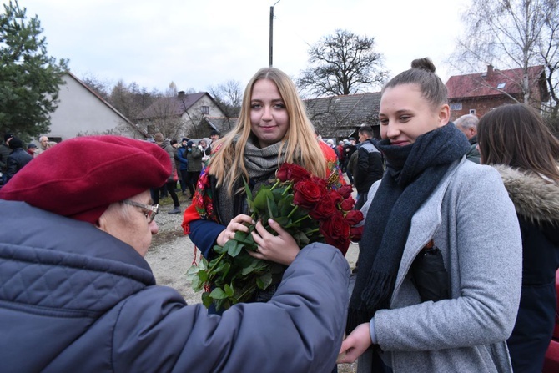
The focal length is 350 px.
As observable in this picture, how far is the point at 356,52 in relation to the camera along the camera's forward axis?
34.5 meters

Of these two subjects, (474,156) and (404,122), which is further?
(474,156)

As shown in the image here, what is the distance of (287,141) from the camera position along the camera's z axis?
1888mm

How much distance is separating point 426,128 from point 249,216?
84 centimetres

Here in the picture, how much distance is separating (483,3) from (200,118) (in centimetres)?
2410

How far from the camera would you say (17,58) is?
1434 cm

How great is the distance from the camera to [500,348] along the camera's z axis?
124 centimetres

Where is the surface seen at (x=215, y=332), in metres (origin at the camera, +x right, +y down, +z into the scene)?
(-0.15, 0.35, 0.84)

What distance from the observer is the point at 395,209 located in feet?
4.33

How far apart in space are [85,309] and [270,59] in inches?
494

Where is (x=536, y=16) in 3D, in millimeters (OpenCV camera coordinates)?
(12113, -8010, 16406)

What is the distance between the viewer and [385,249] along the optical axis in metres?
1.28

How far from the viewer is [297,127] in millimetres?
1933

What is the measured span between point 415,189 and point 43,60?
17993 millimetres

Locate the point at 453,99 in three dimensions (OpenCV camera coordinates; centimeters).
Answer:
(1224, -611, 2453)

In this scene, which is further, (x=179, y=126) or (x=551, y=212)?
(x=179, y=126)

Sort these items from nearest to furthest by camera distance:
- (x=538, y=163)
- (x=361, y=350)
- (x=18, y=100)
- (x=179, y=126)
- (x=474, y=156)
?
(x=361, y=350)
(x=538, y=163)
(x=474, y=156)
(x=18, y=100)
(x=179, y=126)

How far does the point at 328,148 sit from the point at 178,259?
4.45m

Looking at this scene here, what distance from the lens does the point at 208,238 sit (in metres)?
1.83

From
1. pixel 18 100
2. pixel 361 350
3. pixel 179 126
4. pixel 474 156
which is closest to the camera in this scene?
pixel 361 350

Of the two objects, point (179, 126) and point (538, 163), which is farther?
point (179, 126)

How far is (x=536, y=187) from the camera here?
166cm

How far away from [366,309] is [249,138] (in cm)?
113
